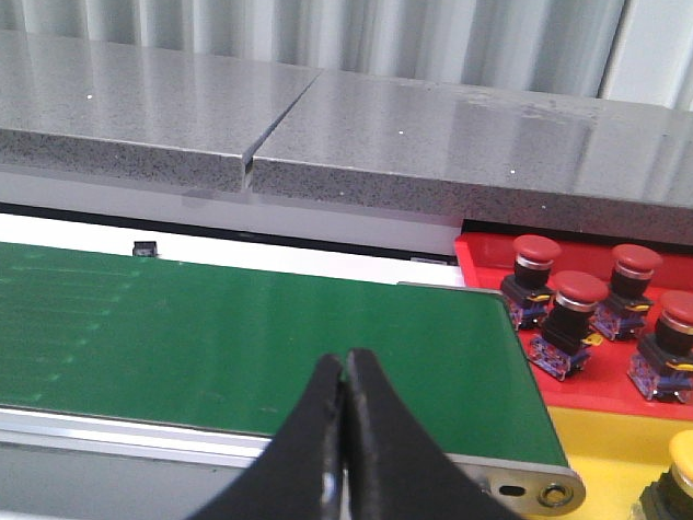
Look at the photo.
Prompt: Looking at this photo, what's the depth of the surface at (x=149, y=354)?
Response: 293 millimetres

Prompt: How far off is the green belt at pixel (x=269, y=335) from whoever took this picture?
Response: 318 millimetres

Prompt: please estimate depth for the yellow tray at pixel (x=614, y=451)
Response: 347 millimetres

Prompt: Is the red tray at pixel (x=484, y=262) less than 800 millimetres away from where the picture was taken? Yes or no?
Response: yes

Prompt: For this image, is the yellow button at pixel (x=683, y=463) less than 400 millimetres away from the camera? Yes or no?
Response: yes

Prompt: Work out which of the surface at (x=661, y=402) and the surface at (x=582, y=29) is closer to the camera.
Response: the surface at (x=661, y=402)

